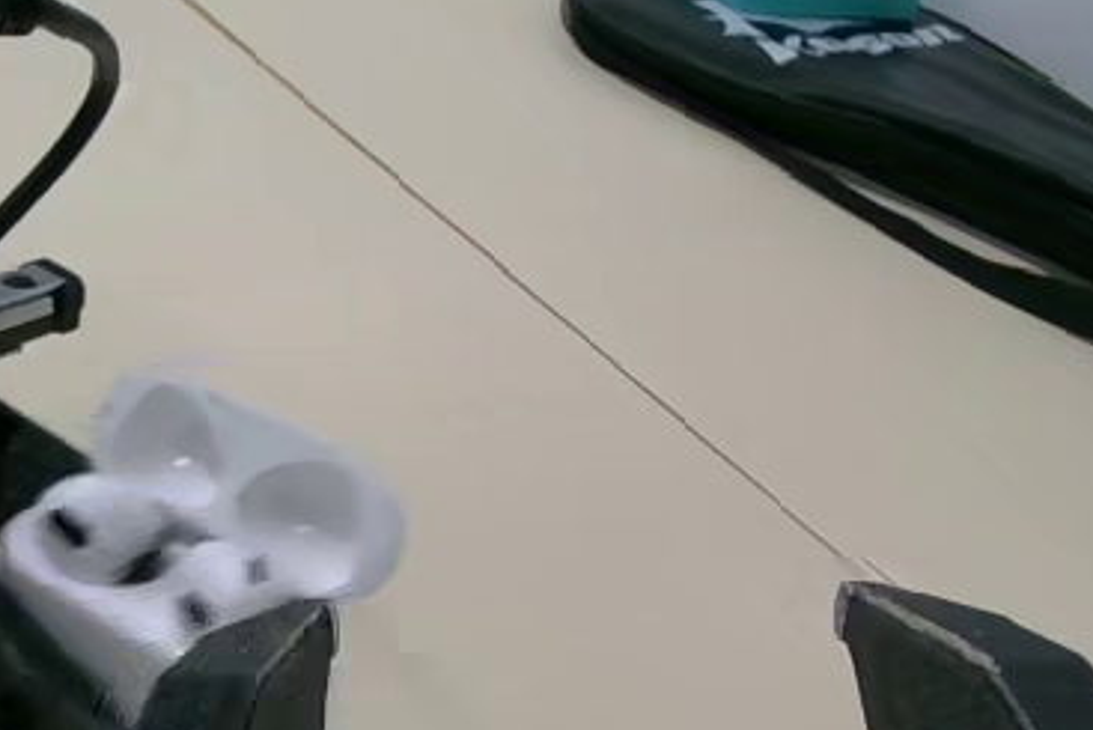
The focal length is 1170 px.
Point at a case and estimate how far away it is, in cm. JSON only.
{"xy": [192, 543], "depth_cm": 15.9}
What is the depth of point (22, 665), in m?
0.152
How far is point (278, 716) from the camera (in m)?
0.083
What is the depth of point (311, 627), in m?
0.100
